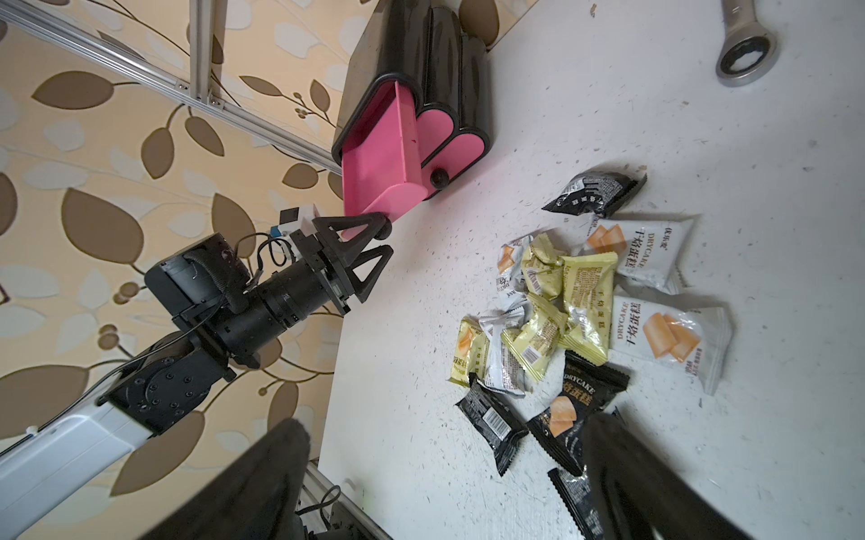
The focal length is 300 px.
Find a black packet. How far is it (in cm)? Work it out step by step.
Location: (488, 413)
Edge pixels: (478, 431), (511, 411)
Apparent size = sqrt((511 - 478)^2 + (431 - 411)^2) = 39 px
Actual size: about 3.9 cm
Depth = focal length * actual size / apparent size = 300 * 3.9 / 39 = 30.0 cm
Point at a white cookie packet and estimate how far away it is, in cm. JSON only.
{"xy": [647, 242], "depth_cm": 24.4}
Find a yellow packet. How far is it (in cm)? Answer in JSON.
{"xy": [590, 271], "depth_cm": 26.1}
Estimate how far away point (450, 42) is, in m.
0.440
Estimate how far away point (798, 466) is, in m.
0.166
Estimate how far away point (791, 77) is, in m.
0.206
